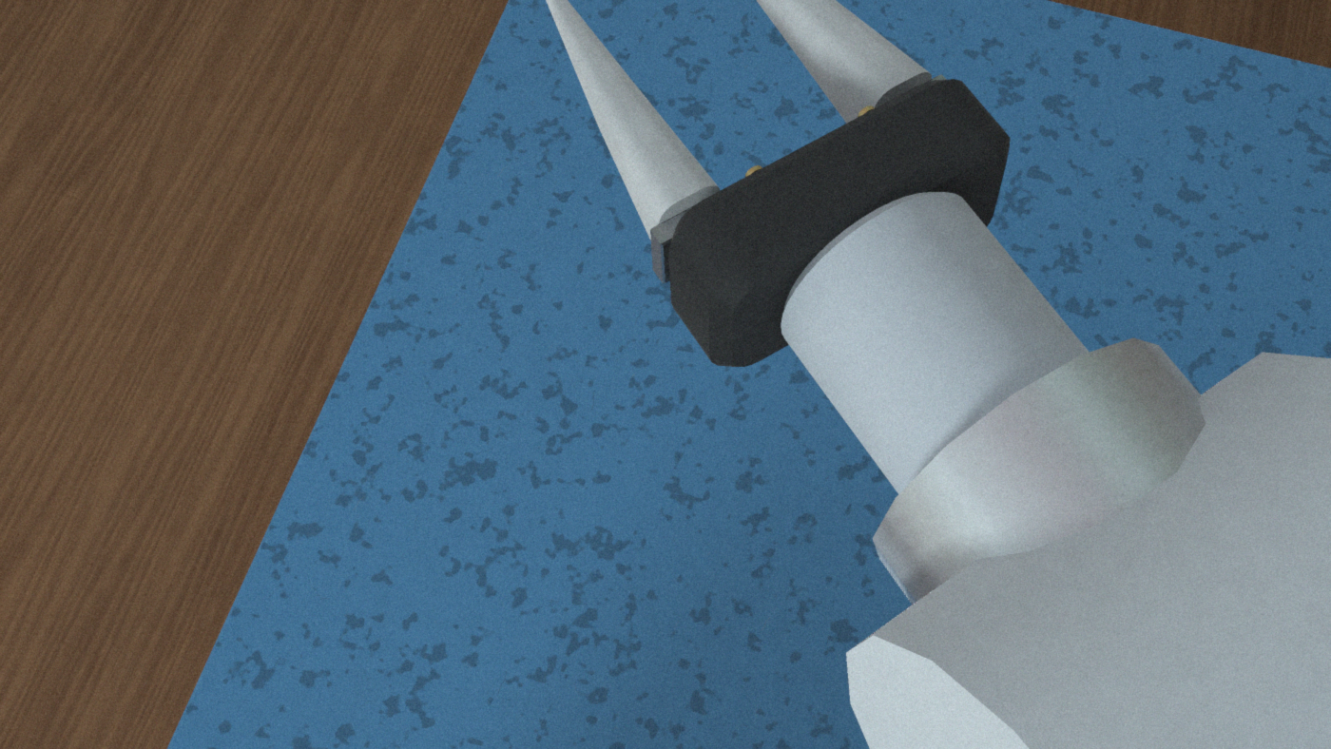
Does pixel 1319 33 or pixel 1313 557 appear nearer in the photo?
pixel 1313 557

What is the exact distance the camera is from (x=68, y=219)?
5.536ft

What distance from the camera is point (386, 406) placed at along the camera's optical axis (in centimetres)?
79.1

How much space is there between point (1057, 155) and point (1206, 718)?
1.785ft

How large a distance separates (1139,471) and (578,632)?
15.35 inches

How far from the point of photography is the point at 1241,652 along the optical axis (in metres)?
0.354

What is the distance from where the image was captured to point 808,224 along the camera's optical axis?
43.6 cm

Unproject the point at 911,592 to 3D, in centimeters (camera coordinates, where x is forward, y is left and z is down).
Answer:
(41.8, -5.7, 5.1)

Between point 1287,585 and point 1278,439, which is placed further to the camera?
point 1278,439

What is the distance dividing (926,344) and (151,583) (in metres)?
1.214

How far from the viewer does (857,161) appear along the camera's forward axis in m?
0.444

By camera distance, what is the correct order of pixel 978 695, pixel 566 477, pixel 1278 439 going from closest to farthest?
pixel 978 695
pixel 1278 439
pixel 566 477

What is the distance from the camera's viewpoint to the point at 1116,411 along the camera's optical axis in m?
0.393

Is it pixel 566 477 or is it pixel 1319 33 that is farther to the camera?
pixel 1319 33

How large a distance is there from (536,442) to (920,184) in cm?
36.8

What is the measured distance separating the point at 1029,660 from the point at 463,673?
0.410m

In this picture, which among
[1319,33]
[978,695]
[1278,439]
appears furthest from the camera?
[1319,33]

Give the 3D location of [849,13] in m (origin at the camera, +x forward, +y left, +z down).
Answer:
(0.483, -0.050, -0.097)

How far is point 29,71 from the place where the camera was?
1770mm

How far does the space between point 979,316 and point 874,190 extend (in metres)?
0.044

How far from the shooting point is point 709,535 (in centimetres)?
76.2

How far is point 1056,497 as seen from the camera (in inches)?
15.23

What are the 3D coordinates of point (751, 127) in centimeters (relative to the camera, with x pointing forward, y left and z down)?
(86.4, -4.1, -11.9)
